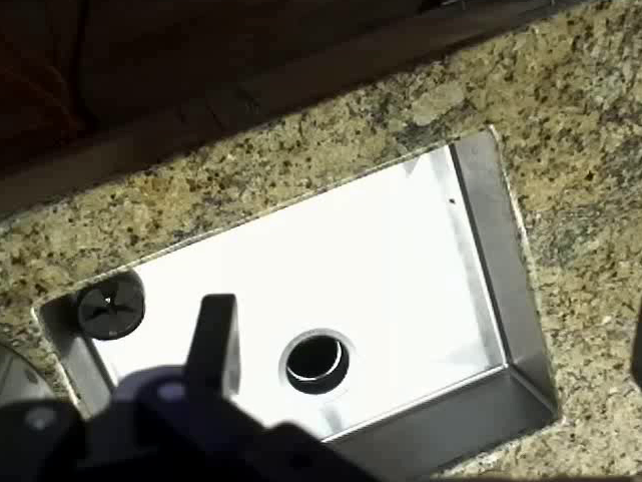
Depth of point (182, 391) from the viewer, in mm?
115 mm.
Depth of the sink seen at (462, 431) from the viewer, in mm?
965 mm.
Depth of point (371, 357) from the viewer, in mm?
1024 mm.
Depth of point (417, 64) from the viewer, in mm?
752 mm.
